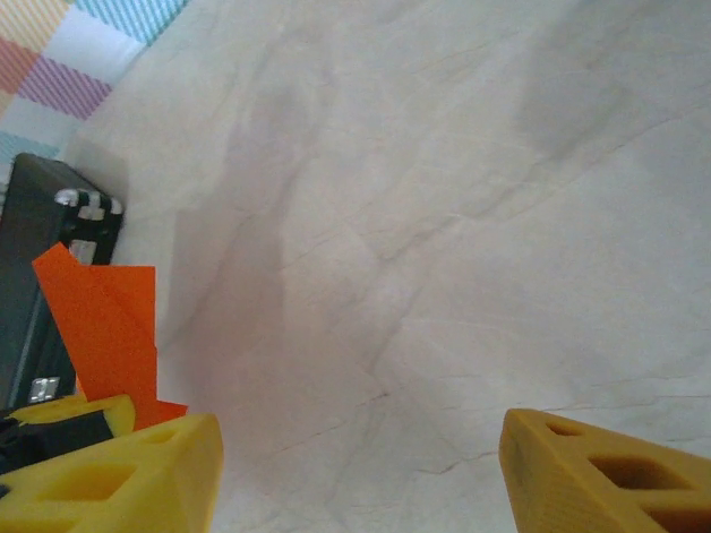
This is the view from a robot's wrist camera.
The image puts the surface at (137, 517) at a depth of 2.4 inches.
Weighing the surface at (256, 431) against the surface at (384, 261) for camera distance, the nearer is the surface at (384, 261).
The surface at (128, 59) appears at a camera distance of 20.8 inches.
